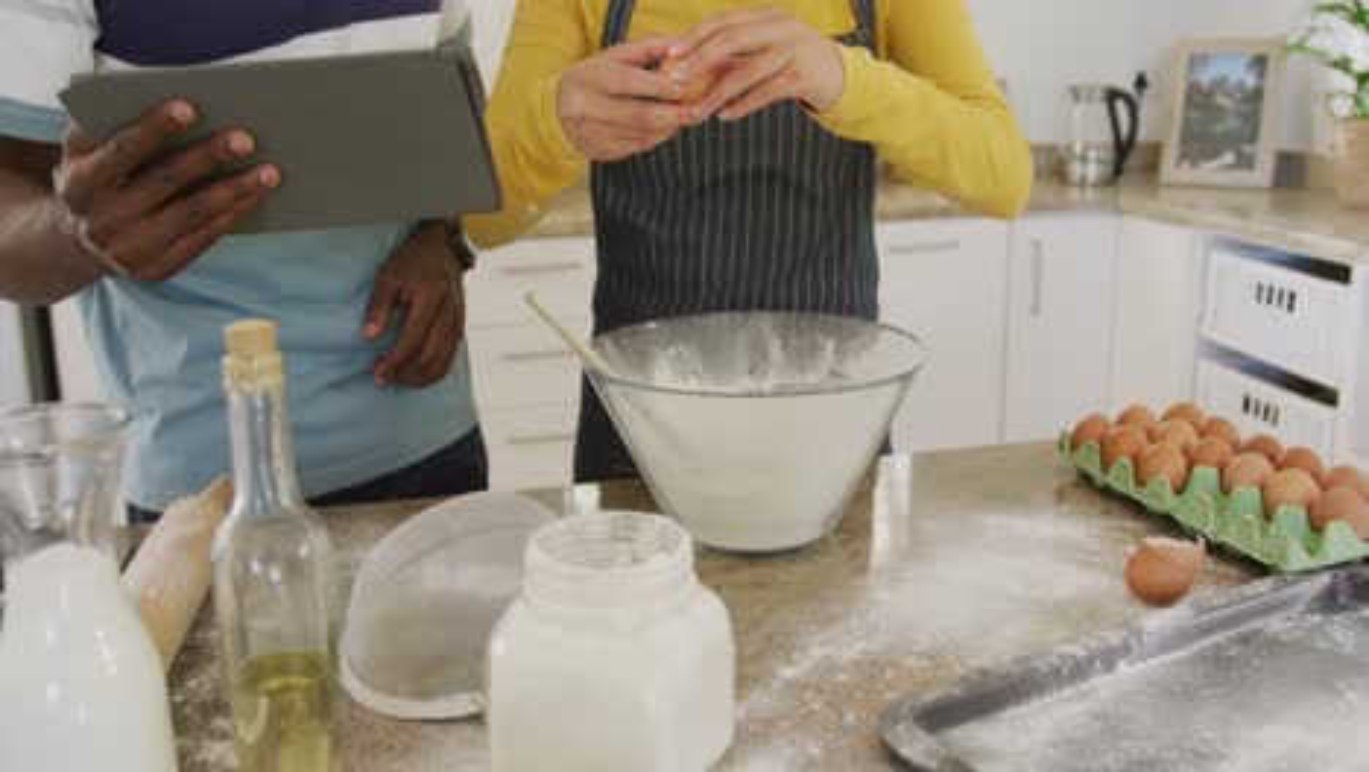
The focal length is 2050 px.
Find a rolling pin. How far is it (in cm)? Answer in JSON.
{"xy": [176, 565], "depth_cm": 131.1}
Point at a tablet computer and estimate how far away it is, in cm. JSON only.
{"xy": [326, 130], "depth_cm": 135.7}
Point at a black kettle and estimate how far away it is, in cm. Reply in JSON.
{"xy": [1098, 133], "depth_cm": 353.9}
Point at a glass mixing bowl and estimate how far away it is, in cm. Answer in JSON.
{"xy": [756, 416], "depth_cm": 134.9}
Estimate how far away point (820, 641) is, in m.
1.31
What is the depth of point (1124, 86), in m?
3.61
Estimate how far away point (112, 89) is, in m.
1.30
